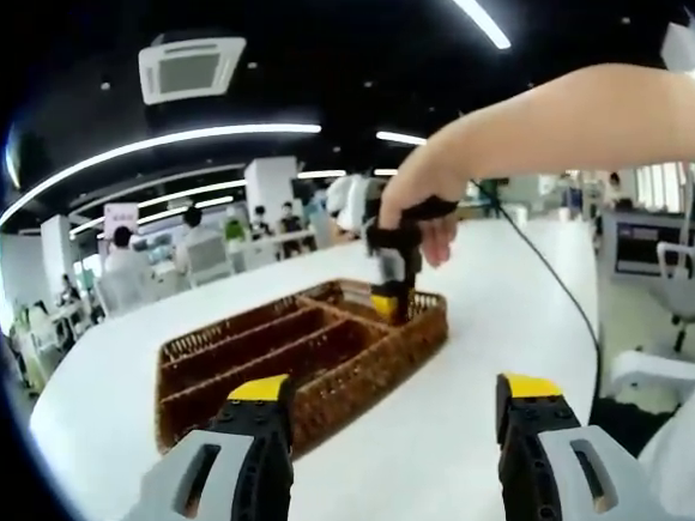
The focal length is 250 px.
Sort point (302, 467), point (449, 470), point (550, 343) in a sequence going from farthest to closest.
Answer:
point (550, 343)
point (302, 467)
point (449, 470)

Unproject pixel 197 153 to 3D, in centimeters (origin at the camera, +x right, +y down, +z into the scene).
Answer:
(-242.8, -167.0, 323.3)

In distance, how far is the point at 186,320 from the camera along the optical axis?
0.55m

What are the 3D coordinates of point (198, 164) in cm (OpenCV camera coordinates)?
(-251.5, -157.4, 345.0)

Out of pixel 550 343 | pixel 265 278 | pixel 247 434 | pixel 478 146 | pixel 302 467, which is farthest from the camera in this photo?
pixel 265 278

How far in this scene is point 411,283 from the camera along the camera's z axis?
0.987 ft

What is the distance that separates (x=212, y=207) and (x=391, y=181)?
4820 millimetres

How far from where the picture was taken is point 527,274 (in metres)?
0.44

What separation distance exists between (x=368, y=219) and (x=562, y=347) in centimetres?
27.7

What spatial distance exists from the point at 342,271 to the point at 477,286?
422mm

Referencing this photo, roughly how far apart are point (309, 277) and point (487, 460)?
688 mm

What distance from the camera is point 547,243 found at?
0.68m

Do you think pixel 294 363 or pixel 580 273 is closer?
pixel 294 363

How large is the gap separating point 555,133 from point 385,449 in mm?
281

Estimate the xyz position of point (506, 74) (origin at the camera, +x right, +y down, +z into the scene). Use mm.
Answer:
(1947, -2516, 2164)

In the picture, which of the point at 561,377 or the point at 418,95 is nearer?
the point at 561,377

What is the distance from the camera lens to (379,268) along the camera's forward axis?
283 millimetres

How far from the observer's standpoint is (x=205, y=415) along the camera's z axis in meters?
0.19

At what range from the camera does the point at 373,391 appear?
0.21 meters

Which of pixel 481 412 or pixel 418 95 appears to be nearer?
pixel 481 412

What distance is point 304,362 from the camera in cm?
26.3

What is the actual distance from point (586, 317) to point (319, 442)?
0.37 meters

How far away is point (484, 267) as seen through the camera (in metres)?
0.55
